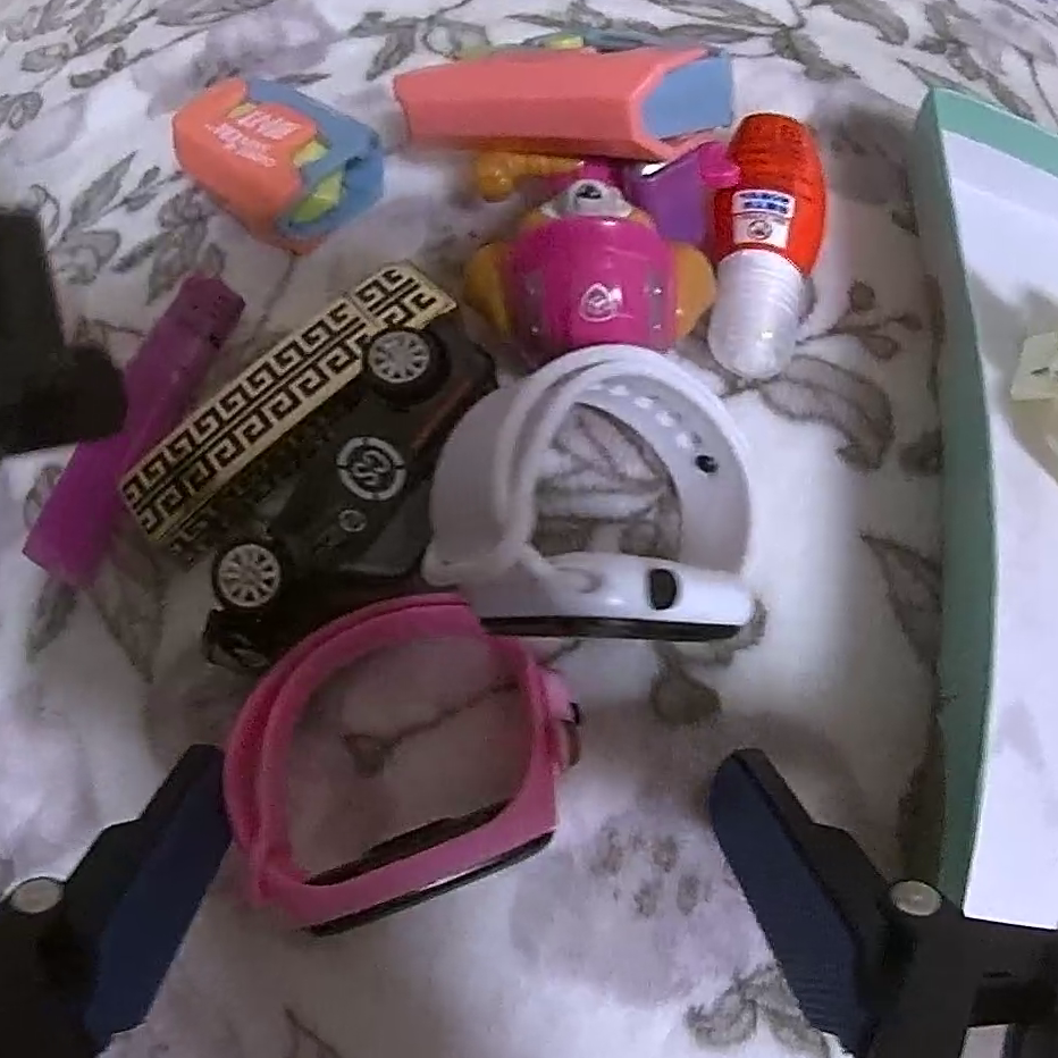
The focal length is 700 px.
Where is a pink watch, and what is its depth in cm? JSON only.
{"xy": [446, 854], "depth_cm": 10.2}
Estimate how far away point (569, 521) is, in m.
0.14
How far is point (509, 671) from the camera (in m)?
0.13
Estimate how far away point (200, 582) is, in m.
0.14
